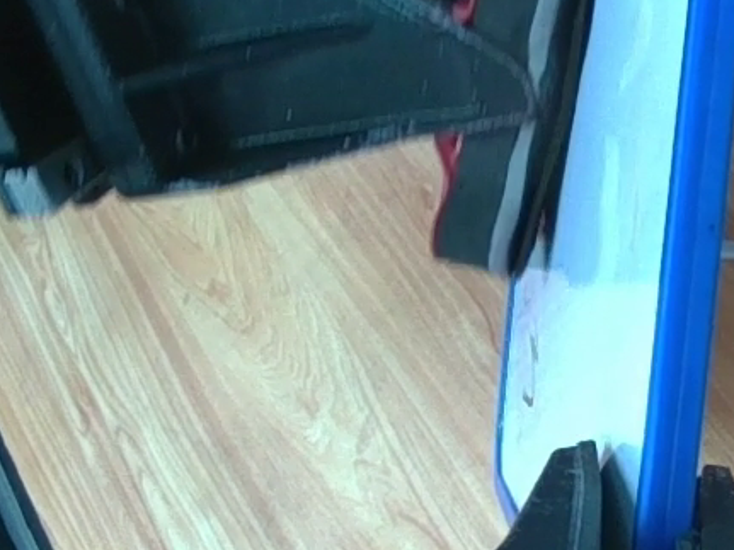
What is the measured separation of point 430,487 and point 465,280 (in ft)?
0.230

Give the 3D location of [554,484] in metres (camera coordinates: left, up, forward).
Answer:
(-0.022, -0.024, 0.127)

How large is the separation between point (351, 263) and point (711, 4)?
0.299 metres

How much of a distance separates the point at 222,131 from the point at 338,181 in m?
0.174

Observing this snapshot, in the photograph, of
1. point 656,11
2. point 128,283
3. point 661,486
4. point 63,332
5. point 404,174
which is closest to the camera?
point 661,486

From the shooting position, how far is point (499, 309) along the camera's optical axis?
35.3 centimetres

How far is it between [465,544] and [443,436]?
3.6 cm

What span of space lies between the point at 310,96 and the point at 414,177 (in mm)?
154

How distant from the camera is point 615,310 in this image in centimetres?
14.0

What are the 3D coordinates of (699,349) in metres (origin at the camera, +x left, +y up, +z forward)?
(-0.034, -0.008, 0.110)

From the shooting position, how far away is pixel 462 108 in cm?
22.6

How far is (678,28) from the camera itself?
116 millimetres

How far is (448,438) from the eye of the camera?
14.31 inches

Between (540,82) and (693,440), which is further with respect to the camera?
(540,82)

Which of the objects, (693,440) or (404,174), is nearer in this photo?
(693,440)

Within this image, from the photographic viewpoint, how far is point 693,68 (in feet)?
0.363

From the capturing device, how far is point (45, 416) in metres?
0.552

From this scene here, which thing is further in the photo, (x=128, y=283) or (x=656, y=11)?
(x=128, y=283)

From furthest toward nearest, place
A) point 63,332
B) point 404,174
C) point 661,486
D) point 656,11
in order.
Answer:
point 63,332
point 404,174
point 656,11
point 661,486

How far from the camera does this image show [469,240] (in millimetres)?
237

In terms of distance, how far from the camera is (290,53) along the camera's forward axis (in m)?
0.230

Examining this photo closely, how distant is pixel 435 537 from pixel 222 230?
0.536 ft

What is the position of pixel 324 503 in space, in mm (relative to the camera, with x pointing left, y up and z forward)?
(14, -82, 405)
